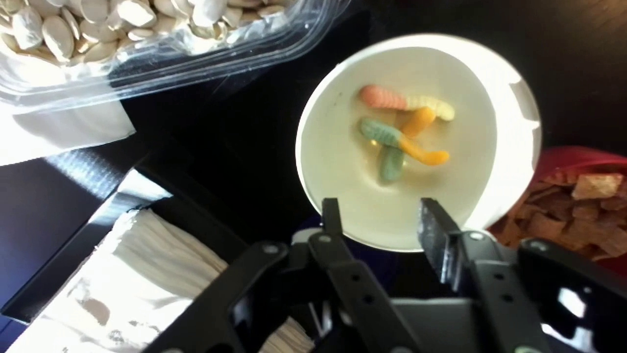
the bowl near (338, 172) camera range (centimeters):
20.0
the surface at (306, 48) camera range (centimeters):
15.2
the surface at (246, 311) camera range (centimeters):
9.5
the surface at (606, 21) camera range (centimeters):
19.3
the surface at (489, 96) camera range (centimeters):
17.3
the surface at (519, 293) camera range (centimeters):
9.0
